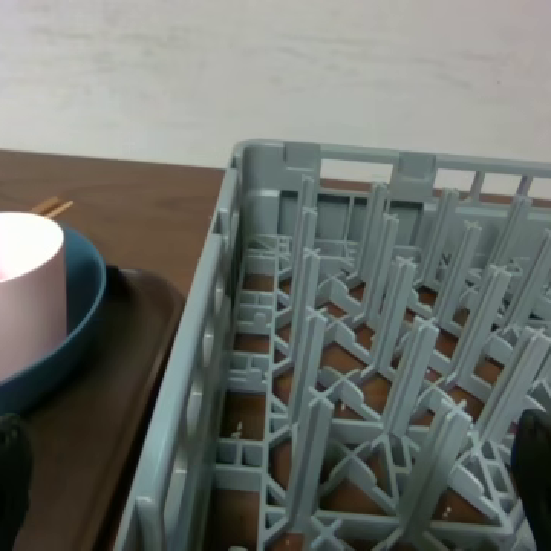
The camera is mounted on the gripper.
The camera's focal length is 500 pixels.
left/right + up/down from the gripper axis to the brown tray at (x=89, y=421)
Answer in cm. Left by 9.8 cm and down by 12.3 cm
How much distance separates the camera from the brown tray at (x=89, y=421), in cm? About 28.2 cm
